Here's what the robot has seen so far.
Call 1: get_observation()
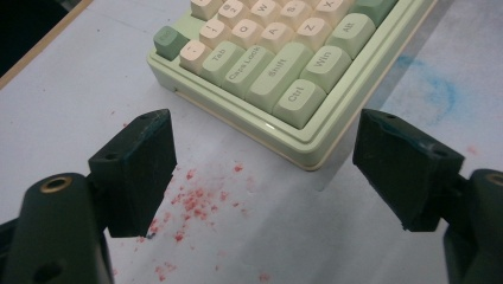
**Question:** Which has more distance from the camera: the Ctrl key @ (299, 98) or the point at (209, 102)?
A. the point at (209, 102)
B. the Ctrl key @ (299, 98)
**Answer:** A

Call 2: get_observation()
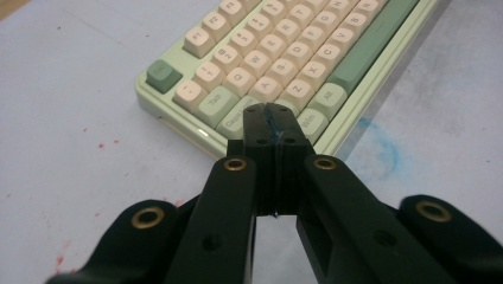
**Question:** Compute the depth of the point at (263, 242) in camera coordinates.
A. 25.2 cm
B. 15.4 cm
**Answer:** B

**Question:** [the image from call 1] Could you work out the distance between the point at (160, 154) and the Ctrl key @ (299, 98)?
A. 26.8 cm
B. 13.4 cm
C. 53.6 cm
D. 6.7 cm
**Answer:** D

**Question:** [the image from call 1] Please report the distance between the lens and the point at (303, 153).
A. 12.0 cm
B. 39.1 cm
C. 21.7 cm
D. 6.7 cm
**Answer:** A

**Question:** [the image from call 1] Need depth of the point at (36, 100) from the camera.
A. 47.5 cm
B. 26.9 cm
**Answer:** B

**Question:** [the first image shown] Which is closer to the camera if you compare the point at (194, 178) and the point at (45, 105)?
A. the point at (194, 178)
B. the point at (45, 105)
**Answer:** A

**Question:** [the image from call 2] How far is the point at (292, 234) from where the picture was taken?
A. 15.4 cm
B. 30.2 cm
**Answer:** A

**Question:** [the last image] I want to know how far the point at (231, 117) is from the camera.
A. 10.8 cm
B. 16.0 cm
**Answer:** B

